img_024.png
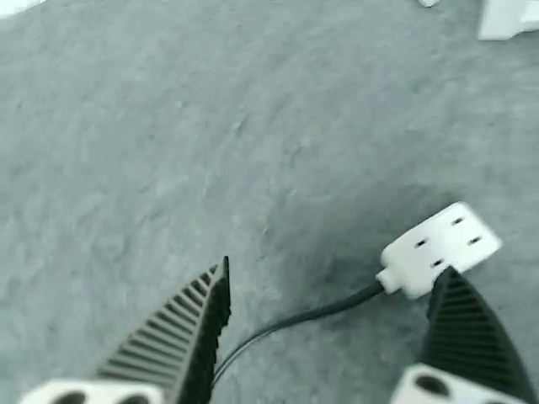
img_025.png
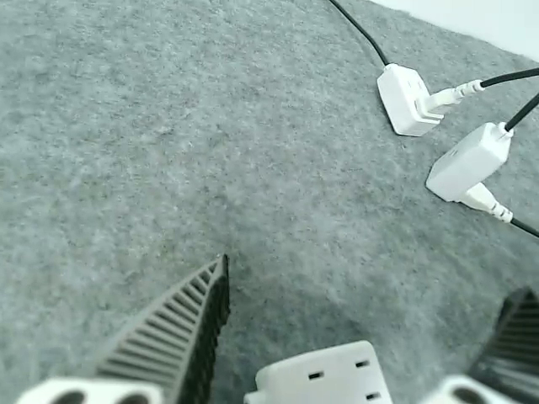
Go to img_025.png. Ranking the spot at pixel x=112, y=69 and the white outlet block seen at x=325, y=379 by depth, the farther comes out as the spot at pixel x=112, y=69.
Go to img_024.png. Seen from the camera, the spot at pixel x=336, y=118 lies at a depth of 0.25 meters.
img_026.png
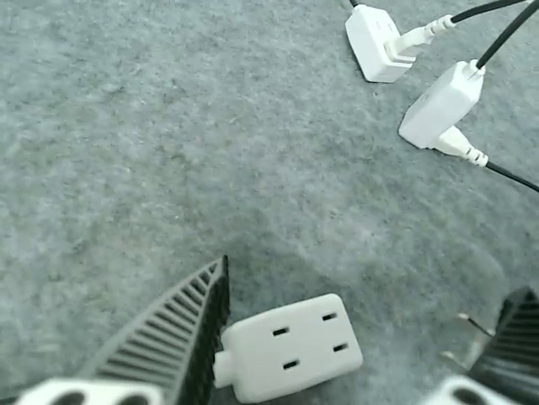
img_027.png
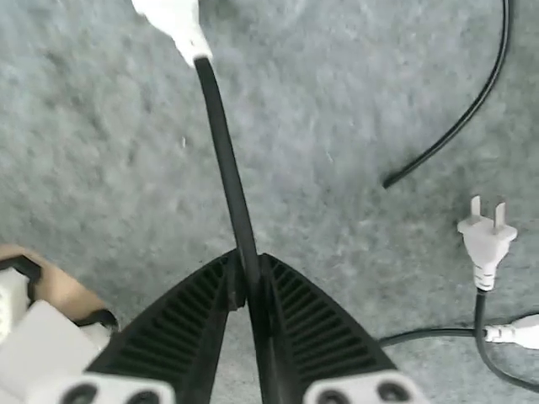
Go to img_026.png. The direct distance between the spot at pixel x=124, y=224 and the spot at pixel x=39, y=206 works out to 0.03 meters.
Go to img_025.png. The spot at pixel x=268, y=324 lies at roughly 0.17 meters from the camera.
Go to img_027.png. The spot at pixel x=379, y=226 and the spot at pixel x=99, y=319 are 0.17 meters apart.
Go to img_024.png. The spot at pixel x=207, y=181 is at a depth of 0.25 meters.
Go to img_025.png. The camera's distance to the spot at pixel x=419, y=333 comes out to 0.20 meters.
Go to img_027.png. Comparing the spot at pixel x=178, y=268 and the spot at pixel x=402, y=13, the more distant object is the spot at pixel x=178, y=268.
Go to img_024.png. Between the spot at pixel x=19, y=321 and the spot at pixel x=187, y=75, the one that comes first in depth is the spot at pixel x=19, y=321.
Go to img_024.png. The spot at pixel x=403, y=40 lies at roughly 0.27 meters from the camera.
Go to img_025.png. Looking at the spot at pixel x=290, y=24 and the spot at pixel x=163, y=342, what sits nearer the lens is the spot at pixel x=163, y=342.
